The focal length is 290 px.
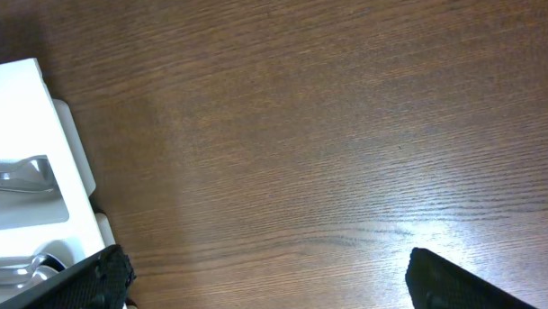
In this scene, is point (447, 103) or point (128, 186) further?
point (128, 186)

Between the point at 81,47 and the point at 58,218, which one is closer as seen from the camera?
the point at 81,47

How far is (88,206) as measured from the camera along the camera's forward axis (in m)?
0.209

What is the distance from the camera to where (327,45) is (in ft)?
0.715

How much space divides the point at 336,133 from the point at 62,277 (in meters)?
0.200

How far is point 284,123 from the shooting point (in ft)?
0.771

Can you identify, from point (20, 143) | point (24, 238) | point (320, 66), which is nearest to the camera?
point (320, 66)

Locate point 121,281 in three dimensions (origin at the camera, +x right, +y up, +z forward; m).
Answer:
(-0.047, -0.039, 0.088)

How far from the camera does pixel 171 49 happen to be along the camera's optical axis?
224 millimetres

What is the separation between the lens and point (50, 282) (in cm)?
6.5

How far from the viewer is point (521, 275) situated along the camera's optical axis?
261 mm

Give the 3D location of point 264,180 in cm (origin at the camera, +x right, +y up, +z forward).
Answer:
(-0.9, -2.2, 24.9)

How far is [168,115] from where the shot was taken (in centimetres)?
23.8

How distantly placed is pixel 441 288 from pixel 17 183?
32.7 cm

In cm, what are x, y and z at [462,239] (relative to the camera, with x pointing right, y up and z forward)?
(16.3, -7.3, 25.4)

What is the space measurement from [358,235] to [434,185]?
2.97 inches

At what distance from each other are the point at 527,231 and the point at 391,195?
4.70 inches

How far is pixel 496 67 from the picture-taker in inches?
8.52

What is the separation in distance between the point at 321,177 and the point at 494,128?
0.138 meters

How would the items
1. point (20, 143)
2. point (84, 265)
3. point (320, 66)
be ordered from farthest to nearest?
1. point (20, 143)
2. point (320, 66)
3. point (84, 265)

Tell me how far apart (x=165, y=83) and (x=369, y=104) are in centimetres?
16.2

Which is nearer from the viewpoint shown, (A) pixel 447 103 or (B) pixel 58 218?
(A) pixel 447 103

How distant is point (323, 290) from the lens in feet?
0.903
